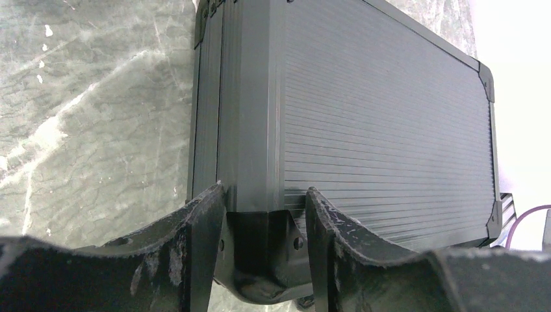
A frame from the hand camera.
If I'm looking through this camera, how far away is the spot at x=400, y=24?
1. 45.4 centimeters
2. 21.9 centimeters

2. 21.9 centimeters

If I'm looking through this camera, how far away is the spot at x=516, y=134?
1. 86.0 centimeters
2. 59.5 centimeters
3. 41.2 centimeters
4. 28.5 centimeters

2. 59.5 centimeters

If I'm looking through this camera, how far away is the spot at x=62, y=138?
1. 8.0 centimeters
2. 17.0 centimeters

2. 17.0 centimeters

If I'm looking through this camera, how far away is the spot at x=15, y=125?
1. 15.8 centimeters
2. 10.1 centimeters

1. 15.8 centimeters

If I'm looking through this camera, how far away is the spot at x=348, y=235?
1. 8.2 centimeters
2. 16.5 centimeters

1. 8.2 centimeters

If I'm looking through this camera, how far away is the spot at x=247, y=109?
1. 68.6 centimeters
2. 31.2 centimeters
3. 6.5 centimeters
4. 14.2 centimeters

4. 14.2 centimeters

